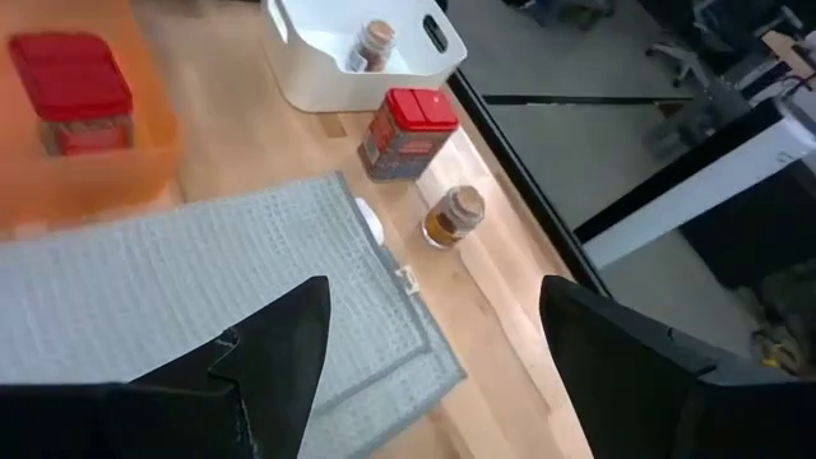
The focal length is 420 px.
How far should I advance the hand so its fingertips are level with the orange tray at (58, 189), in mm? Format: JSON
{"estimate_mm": 145}

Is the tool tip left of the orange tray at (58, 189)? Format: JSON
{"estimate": false}

